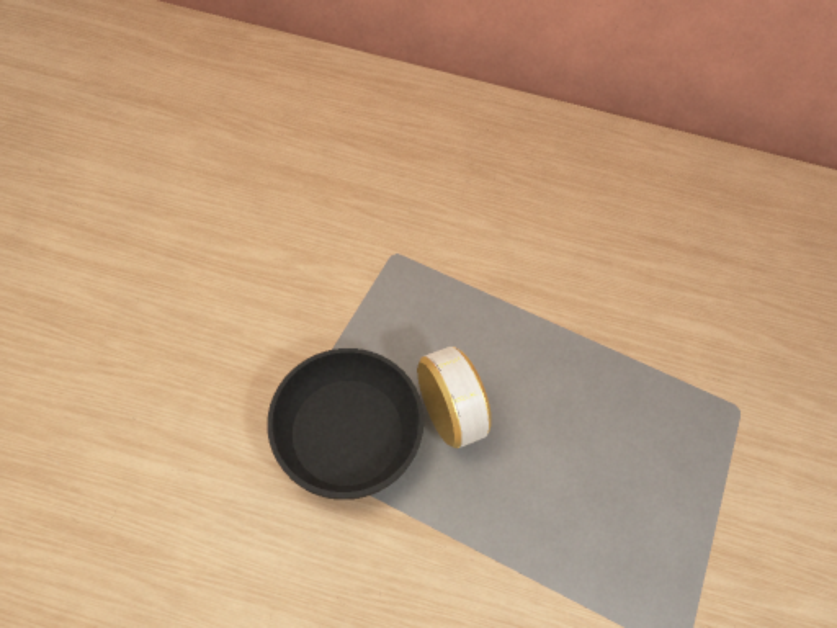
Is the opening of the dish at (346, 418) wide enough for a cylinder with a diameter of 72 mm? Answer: Yep
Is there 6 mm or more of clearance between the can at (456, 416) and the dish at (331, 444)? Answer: Yep
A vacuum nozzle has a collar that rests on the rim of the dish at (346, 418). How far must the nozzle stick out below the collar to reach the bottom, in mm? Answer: 35
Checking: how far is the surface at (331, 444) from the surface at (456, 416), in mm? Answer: 127
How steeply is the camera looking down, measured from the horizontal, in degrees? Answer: 61
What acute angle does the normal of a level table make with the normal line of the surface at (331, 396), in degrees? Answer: 0
